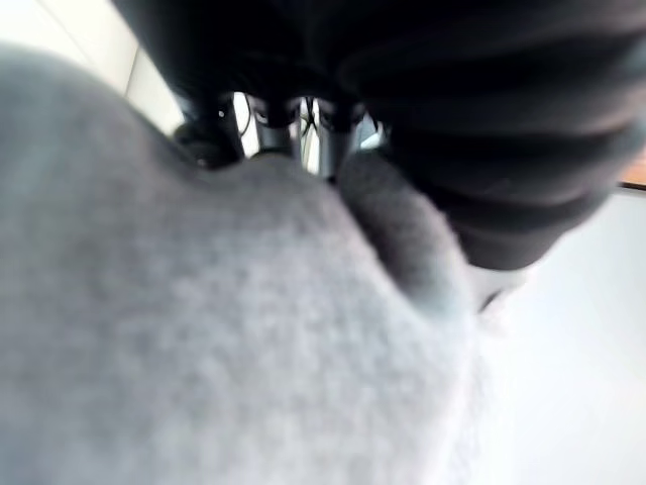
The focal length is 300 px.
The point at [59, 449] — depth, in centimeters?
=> 3.5 centimeters.
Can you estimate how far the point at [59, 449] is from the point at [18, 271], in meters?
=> 0.023 meters.
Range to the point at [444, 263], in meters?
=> 0.060 meters.
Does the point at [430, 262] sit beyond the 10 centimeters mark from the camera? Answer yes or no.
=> No.
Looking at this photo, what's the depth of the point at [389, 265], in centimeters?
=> 6.1 centimeters.
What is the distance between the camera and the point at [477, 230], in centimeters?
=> 6.3 centimeters.
